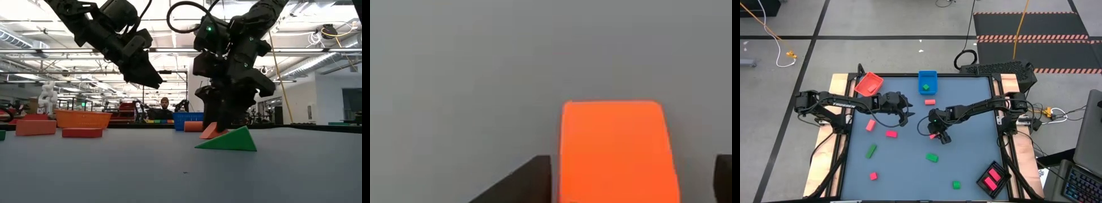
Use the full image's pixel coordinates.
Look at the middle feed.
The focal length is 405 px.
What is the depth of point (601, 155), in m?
0.10
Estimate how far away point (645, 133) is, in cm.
10.4
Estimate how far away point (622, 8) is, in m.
0.13
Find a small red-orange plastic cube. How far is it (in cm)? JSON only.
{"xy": [617, 156], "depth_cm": 9.8}
